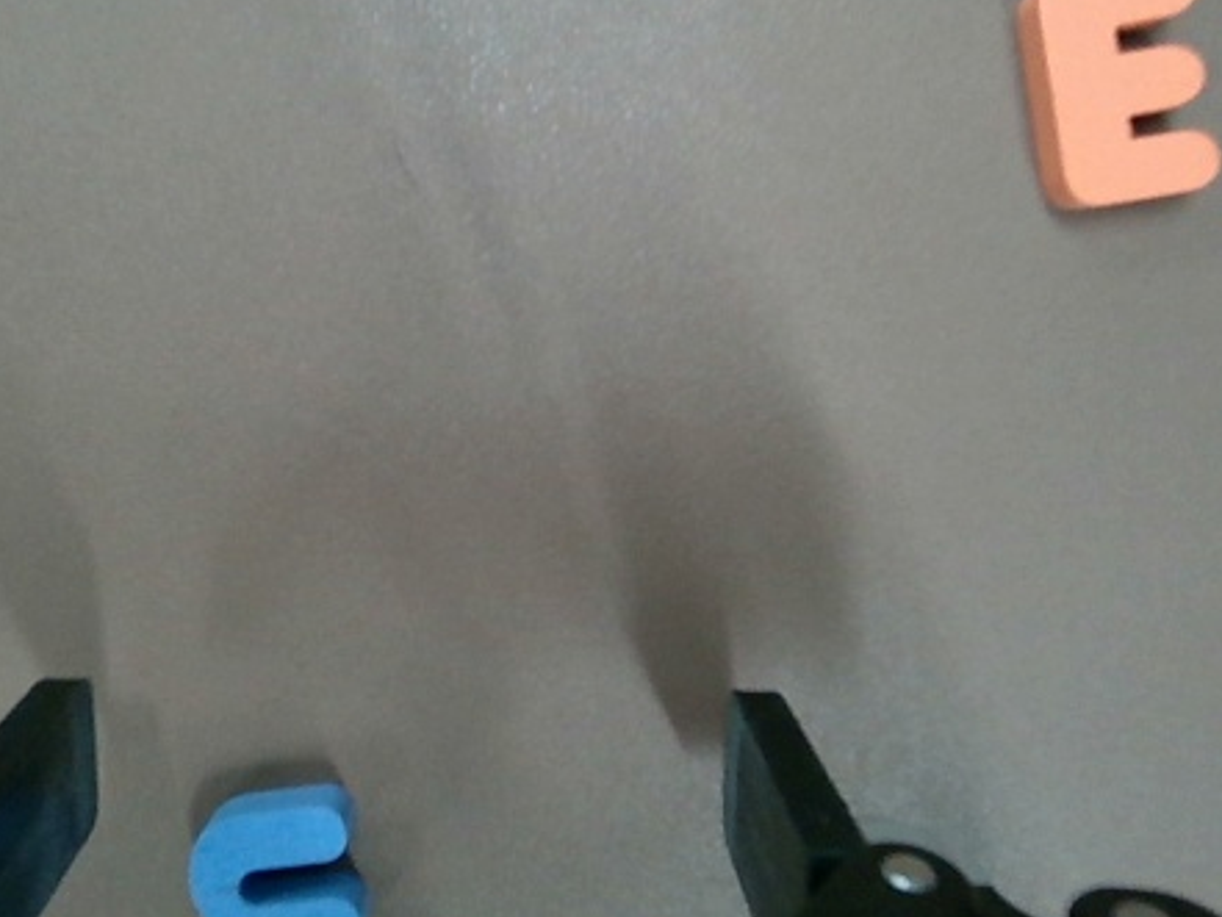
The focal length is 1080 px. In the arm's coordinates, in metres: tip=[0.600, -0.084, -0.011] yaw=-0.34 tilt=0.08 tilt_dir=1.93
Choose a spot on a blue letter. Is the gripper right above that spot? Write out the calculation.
Blue letter: at (272, 896)
Spot straight below the gripper: (412, 739)
Gap right in the image ≈ -0.021 m
Gap up in the image ≈ -0.020 m
Image right, in the arm's axes = (cos(yaw), sin(yaw)) = (cos(-0.34), sin(-0.34)) = (0.943, -0.333)
Image up, in the arm's axes = (-sin(yaw), cos(yaw)) = (0.333, 0.943)
Move = gap right * image right + gap up * image up = -0.021 * (0.943, -0.333) + (-0.020) * (0.333, 0.943) = (-0.026, -0.012) m
Target = tip + move = (0.600, -0.084) + (-0.026, -0.012) = (0.574, -0.096) m
Distance to move = sqrt((-0.026)^2 + (-0.012)^2) = 0.029 m
Lined up (within 0.02 m)? 0.029 >= 0.02, so no
